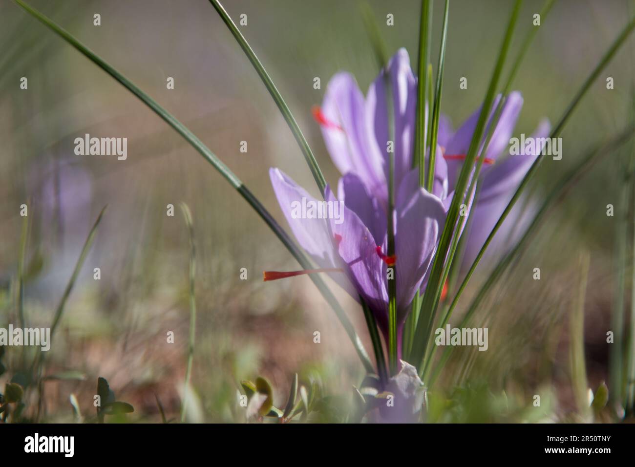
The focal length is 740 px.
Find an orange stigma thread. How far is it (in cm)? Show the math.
Position in the image: (296, 273)
Edge pixels: (263, 276), (342, 268)
Span in the image = sqrt((342 - 263)^2 + (276 - 268)^2) = 79 px
Real span: about 1.9 cm
Depth = focal length * real span / span in the image = 740 * 1.9 / 79 = 17.8 cm
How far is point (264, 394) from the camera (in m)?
0.19
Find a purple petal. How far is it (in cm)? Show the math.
Position in the image: (400, 114)
Edge pixels: (395, 184), (399, 50)
Span in the image = sqrt((399 - 395)^2 + (184 - 50)^2) = 134 px
Real span: about 3.6 cm
Depth = focal length * real span / span in the image = 740 * 3.6 / 134 = 19.9 cm
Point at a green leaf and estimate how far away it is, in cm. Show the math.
Position in the image: (291, 397)
Edge pixels: (285, 417), (297, 373)
Span in the image = sqrt((297 - 285)^2 + (417 - 373)^2) = 46 px
Real span: about 1.1 cm
Depth = focal length * real span / span in the image = 740 * 1.1 / 46 = 17.7 cm
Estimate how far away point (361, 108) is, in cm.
20.1
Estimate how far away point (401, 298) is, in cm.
17.9
